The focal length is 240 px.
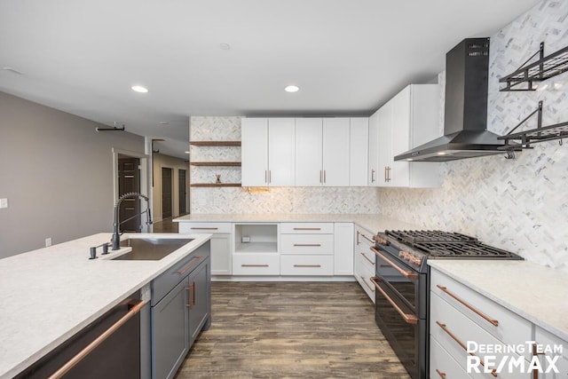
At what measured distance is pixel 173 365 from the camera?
5.21 ft

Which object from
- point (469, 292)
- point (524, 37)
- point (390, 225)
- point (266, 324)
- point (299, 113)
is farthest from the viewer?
point (299, 113)

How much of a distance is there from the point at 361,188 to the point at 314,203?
32.3 inches

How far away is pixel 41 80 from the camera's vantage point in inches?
102

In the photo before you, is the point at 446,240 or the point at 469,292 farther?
the point at 446,240

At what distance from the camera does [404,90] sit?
2.43 metres

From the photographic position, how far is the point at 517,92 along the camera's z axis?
1.60 meters

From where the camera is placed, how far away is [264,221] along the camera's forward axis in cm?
331

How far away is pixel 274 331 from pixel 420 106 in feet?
8.52

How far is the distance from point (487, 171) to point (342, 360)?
1885 mm

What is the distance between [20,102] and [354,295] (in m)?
5.15

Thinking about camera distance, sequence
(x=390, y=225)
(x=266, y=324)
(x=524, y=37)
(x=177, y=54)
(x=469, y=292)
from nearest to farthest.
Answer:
(x=469, y=292) < (x=524, y=37) < (x=177, y=54) < (x=266, y=324) < (x=390, y=225)

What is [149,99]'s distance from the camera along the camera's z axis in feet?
10.3

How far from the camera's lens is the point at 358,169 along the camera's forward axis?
3.55m

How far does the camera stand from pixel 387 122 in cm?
286

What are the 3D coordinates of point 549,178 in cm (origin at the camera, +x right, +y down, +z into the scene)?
(157, -6, 140)

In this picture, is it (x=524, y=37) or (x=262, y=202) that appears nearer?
(x=524, y=37)

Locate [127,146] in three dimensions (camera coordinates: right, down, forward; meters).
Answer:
(-3.53, -0.96, 5.36)

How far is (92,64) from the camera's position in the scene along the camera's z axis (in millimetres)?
2180

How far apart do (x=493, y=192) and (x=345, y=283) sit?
7.08 ft

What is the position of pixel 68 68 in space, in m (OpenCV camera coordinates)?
(-2.06, -1.15, 2.28)

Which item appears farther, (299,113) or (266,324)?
(299,113)

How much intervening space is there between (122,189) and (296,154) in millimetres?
5076
